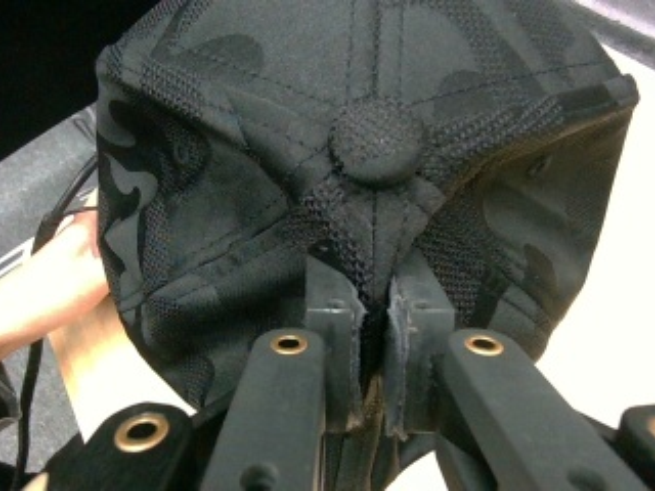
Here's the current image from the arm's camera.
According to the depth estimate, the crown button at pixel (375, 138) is nine centimetres from the camera.
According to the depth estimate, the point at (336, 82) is ten centimetres from the camera.
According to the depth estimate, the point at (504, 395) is six centimetres from the camera.
